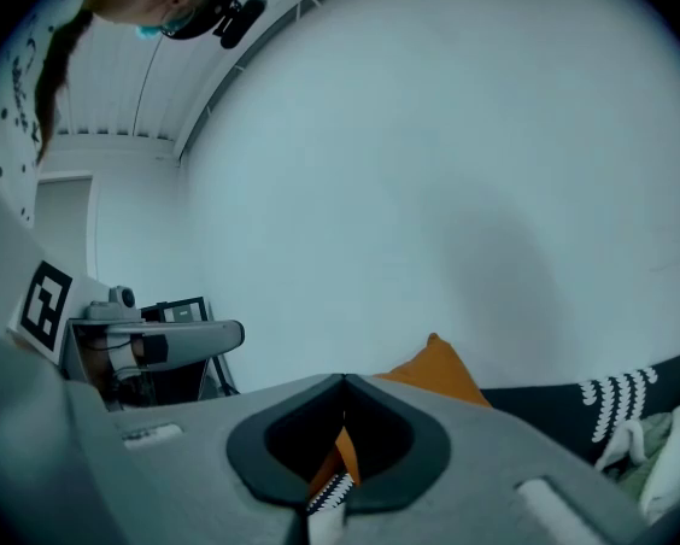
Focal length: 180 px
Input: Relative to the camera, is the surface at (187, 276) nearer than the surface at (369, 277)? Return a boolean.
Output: false
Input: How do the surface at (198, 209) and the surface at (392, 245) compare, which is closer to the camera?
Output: surface at (392, 245)
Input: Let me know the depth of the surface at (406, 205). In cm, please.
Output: 45.1
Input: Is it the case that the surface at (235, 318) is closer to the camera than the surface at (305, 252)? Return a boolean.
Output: false
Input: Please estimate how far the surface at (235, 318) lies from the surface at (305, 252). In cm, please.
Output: 79.6
